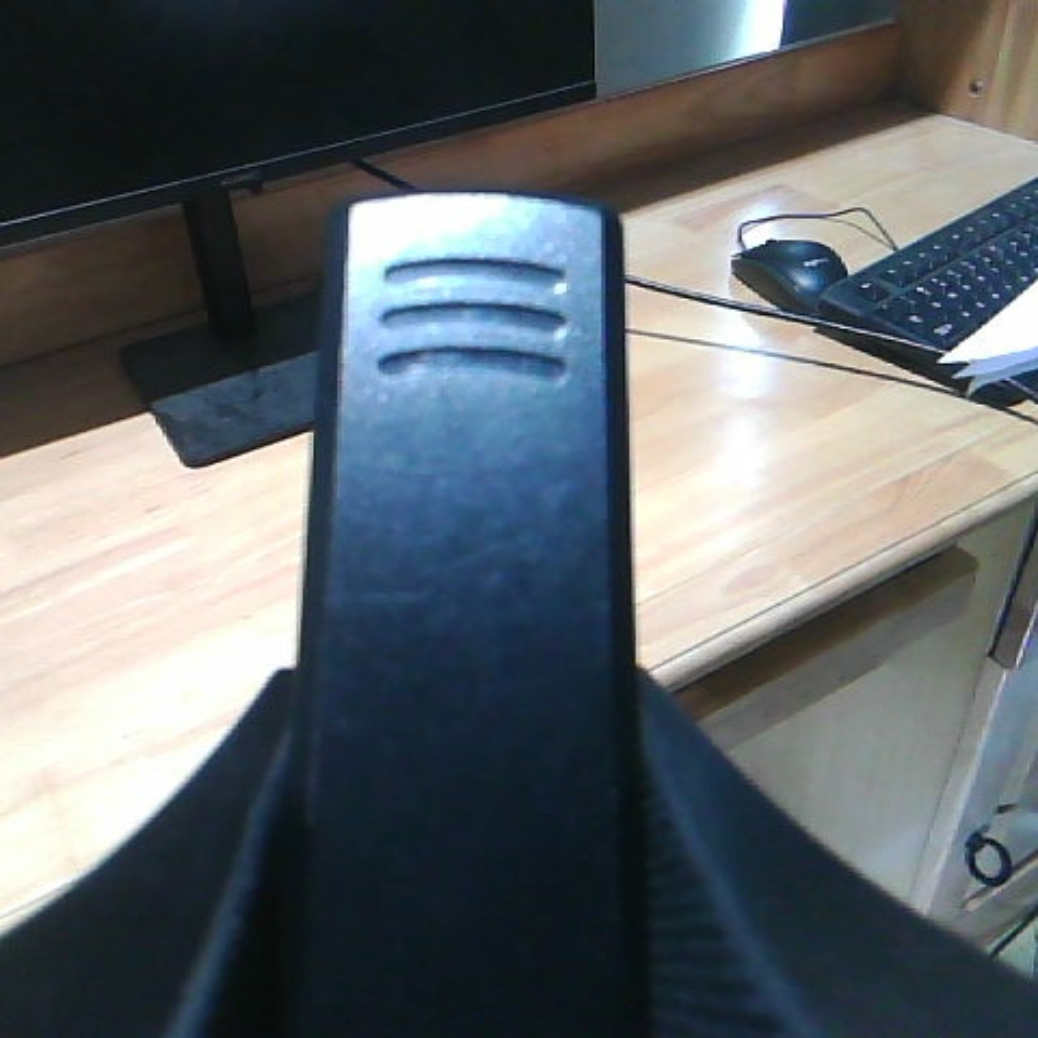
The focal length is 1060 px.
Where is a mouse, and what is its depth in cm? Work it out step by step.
Position in the image: (790, 271)
Opposite edges: (766, 297), (809, 240)
Apparent size = √((809 - 766)² + (297 - 240)²) = 71 px
Actual size ≈ 5.6 cm
Distance = focal length · actual size / apparent size = 1060 · 5.6 / 71 = 83.6 cm
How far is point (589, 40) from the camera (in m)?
0.737
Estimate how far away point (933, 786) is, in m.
0.913
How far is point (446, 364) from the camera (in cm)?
11.1
